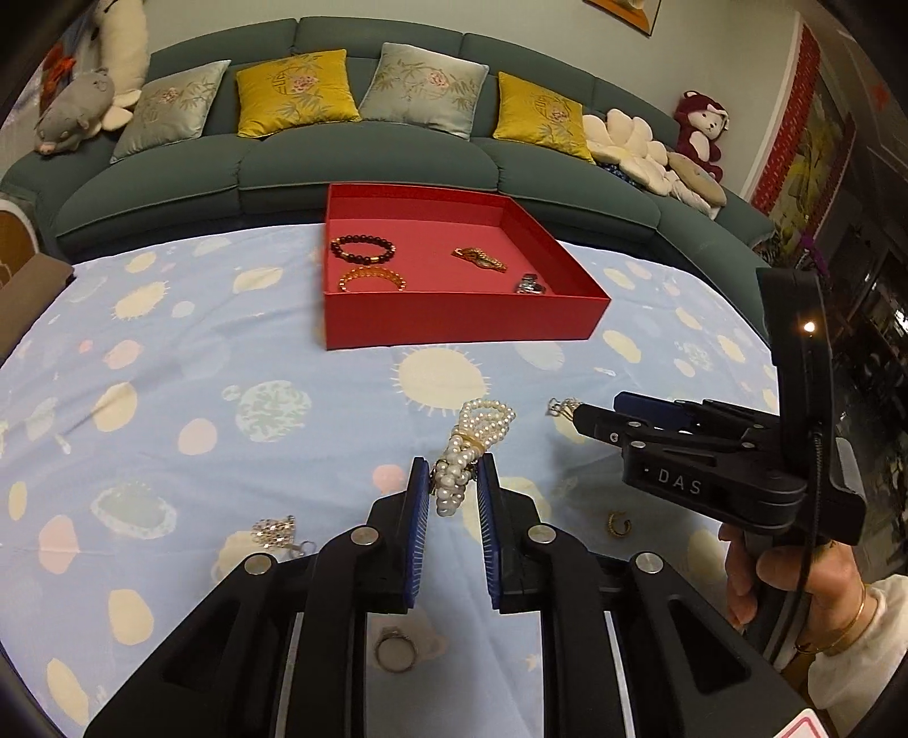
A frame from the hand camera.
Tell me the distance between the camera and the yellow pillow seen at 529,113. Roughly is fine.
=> About 104 cm
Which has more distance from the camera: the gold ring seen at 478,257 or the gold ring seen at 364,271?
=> The gold ring seen at 478,257
